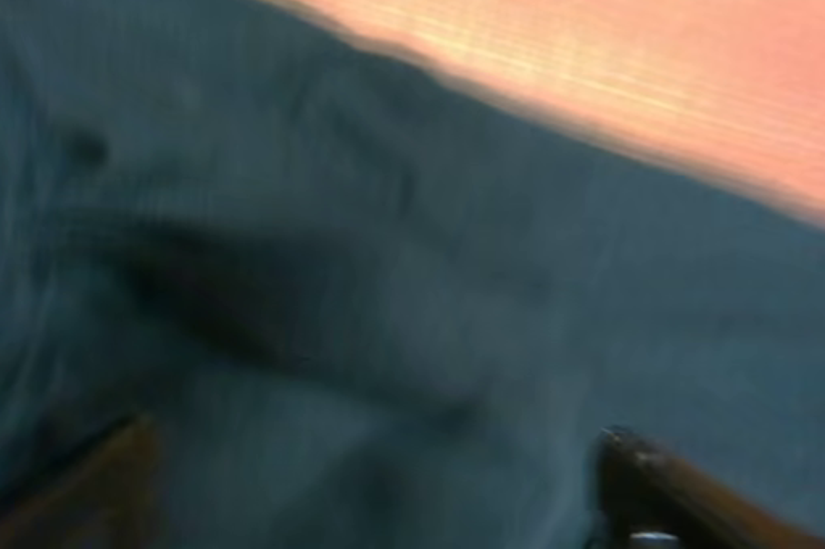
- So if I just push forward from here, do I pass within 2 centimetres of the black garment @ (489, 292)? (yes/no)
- no
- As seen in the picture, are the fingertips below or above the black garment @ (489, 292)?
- below
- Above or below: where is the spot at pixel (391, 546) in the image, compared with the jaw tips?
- below
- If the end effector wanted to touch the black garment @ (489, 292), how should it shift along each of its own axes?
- 4.0 centimetres right, 2.0 centimetres down and 9.3 centimetres forward
